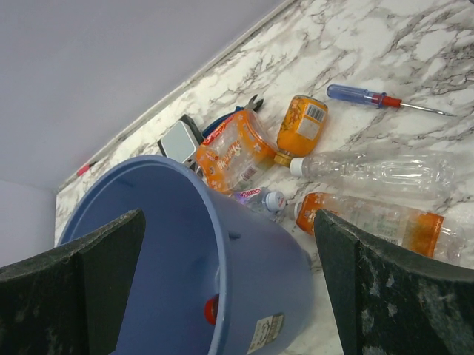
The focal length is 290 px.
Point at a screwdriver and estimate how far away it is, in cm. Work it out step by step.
Position in the image: (351, 94)
Edges: (326, 90), (445, 111)
Size in the image = √((445 − 326)² + (111 − 90)²) = 121 px
Physical size ≈ 17.5 cm
Depth = focal length × physical size / size in the image = 290 × 17.5 / 121 = 41.9 cm
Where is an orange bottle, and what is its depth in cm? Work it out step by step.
Position in the image: (304, 123)
Edges: (286, 166), (313, 98)
Size in the image = √((313 − 286)² + (166 − 98)²) = 73 px
Physical size ≈ 11.3 cm
Depth = focal length × physical size / size in the image = 290 × 11.3 / 73 = 44.9 cm
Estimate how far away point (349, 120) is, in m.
0.475
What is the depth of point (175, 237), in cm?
42.9
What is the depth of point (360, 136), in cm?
45.7
